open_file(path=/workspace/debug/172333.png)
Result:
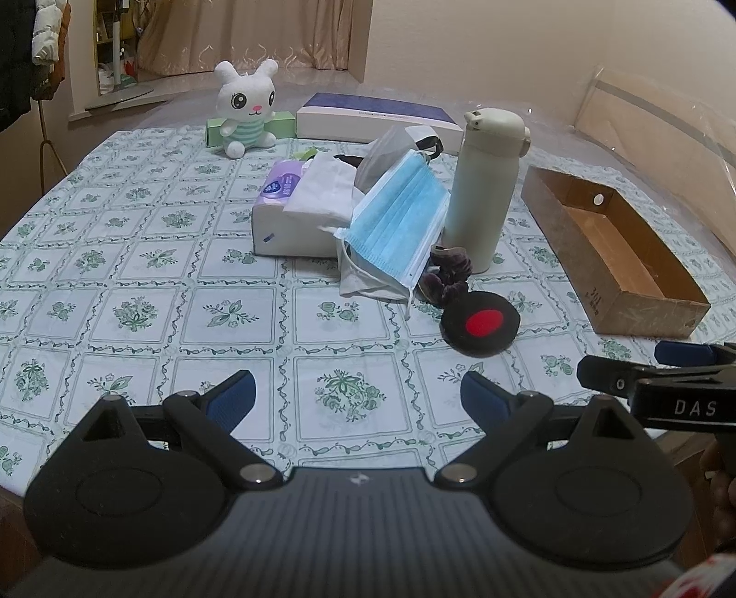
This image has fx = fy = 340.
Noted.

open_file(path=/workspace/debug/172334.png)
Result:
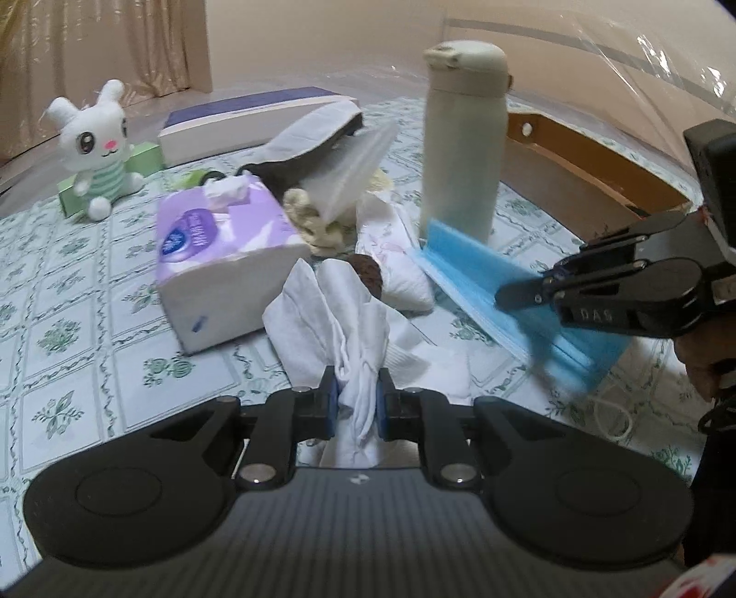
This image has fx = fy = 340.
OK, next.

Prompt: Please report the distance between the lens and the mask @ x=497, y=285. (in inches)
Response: 9.0

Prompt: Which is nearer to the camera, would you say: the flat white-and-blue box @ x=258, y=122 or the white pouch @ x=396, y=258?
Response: white pouch

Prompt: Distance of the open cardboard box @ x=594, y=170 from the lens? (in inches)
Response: 17.5

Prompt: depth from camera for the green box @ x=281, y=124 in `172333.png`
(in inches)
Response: 25.1

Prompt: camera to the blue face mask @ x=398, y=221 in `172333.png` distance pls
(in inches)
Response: 13.9

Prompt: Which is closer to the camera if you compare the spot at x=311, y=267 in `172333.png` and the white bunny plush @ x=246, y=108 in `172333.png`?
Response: spot at x=311, y=267 in `172333.png`

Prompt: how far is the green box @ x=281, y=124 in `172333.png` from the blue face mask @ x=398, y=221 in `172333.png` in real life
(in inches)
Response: 17.4

